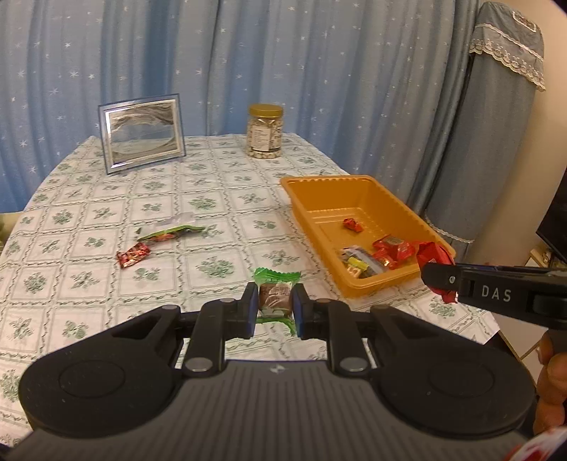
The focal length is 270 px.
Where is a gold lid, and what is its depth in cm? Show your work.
Position in the image: (265, 110)
Edges: (248, 109), (283, 112)
Span in pixels = sqrt((283 - 248)^2 + (112 - 109)^2) = 35 px
Actual span: about 9.3 cm
Depth = focal length * actual span / span in pixels = 270 * 9.3 / 35 = 71.7 cm
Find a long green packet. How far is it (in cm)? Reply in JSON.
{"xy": [172, 229], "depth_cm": 40.0}
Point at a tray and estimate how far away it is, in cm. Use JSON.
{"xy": [400, 209], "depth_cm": 45.8}
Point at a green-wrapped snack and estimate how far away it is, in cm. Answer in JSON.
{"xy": [275, 296], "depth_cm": 14.3}
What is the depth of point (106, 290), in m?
0.303
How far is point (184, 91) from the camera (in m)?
0.749
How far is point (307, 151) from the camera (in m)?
0.800
